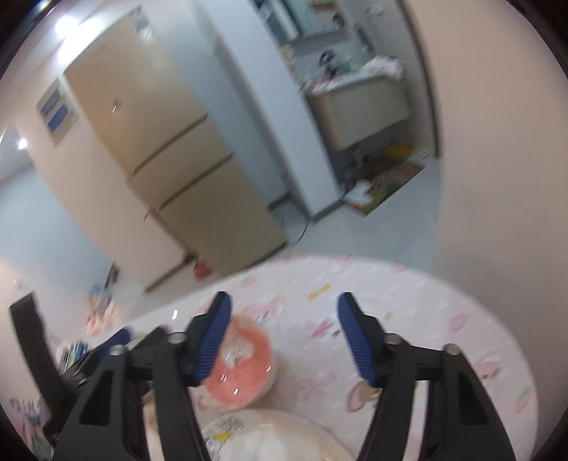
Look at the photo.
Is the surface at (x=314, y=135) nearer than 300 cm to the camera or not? Yep.
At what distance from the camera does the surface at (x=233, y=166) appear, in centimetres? 104.7
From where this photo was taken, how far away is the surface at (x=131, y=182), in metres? 0.890
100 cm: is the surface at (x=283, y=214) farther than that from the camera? Yep.
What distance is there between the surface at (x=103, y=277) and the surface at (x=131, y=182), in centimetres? 264.7
